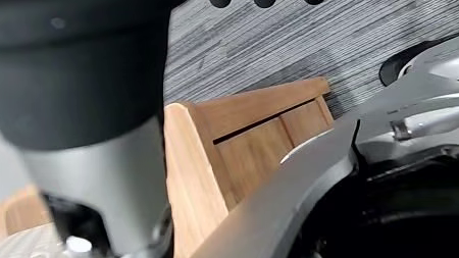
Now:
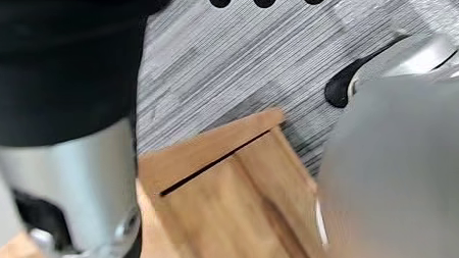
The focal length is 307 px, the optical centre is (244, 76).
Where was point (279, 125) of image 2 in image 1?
[324, 96]
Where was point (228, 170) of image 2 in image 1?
[273, 131]
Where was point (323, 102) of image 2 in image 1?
[375, 79]
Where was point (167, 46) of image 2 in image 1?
out of view
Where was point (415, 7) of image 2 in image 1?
out of view
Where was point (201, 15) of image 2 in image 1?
out of view
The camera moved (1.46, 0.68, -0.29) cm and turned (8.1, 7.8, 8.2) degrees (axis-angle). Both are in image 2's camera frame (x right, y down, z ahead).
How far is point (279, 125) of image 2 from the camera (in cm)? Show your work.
Same point in image 1: (324, 96)
Lens distortion: small
With the camera's turn undone = (324, 96) rotated by (-8.1, -7.8, -8.2) degrees = (287, 130)
Parallax in x = 287 - 279 = 8 px, too small to triangulate
Depth ~ 64.2 cm
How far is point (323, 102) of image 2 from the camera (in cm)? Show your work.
Same point in image 1: (375, 79)
Lens distortion: small
With the camera's turn undone = (375, 79) rotated by (-8.1, -7.8, -8.2) degrees = (331, 106)
Parallax in x = 331 - 323 = 8 px, too small to triangulate
Depth ~ 62.5 cm
